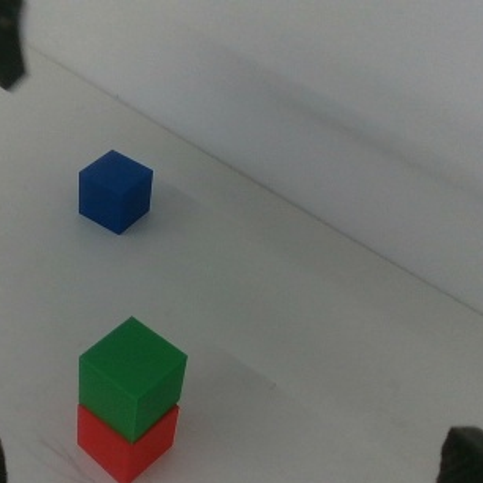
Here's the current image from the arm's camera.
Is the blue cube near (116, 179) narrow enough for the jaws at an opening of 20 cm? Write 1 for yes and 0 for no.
1
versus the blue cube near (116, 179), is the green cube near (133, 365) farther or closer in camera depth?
Closer.
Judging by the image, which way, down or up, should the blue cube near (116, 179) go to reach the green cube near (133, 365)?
Down.
